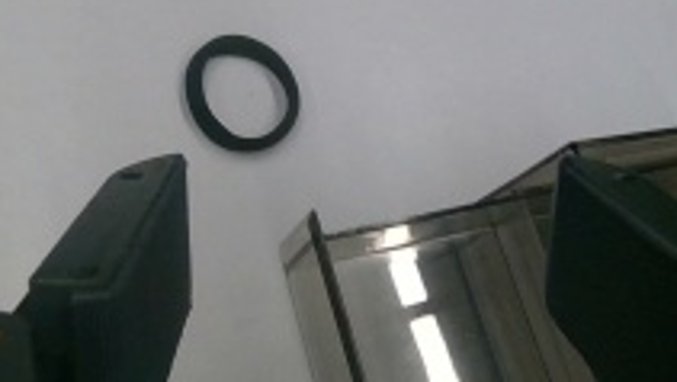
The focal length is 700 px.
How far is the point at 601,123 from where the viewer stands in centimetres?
34.2

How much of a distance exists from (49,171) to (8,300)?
4.5 cm

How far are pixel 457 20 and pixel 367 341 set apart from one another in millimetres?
163

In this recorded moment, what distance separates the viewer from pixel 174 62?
0.266m

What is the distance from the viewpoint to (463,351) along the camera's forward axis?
9.69 inches

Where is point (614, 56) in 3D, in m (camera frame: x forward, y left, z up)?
(0.364, -0.143, 0.070)

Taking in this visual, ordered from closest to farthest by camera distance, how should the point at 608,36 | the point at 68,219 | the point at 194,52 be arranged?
the point at 68,219
the point at 194,52
the point at 608,36

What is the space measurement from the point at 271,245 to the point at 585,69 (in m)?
0.195

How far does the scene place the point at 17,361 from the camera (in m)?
0.061

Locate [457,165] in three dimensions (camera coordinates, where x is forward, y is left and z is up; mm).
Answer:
(299, -50, 11)

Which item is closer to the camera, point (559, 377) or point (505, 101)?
point (559, 377)

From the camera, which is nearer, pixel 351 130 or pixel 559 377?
pixel 559 377

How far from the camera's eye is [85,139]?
0.793ft

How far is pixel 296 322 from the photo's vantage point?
0.247 m

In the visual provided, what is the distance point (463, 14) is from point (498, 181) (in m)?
0.086

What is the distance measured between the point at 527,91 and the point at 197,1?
6.25 inches

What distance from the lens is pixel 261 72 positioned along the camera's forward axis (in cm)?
27.9

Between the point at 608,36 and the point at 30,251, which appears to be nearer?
the point at 30,251

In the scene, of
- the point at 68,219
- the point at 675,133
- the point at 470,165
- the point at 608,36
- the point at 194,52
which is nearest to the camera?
the point at 675,133

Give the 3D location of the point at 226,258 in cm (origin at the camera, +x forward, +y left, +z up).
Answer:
(24.6, 4.0, -2.4)

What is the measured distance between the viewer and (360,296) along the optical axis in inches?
10.20

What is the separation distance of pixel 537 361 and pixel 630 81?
0.204 m

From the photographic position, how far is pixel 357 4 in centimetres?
31.2
